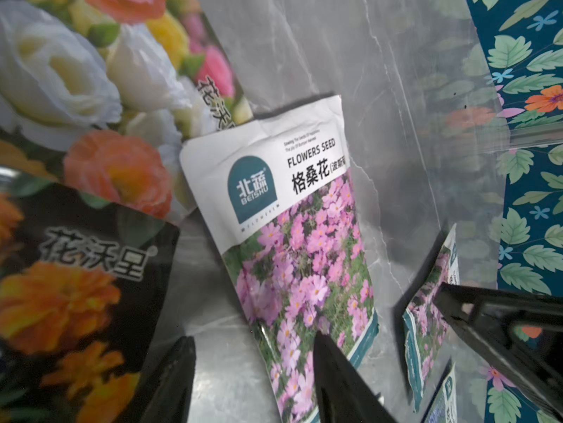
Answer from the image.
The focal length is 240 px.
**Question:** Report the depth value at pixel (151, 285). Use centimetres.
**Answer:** The depth is 7.6 centimetres.

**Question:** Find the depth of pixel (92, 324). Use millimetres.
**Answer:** Pixel (92, 324) sits about 65 millimetres away.

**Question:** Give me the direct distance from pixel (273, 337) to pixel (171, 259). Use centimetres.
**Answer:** roughly 6.8 centimetres

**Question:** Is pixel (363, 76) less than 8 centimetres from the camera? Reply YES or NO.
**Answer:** NO

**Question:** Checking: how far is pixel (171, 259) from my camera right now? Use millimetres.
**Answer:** 81 millimetres, roughly.

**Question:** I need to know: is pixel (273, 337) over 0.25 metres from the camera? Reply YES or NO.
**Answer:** NO

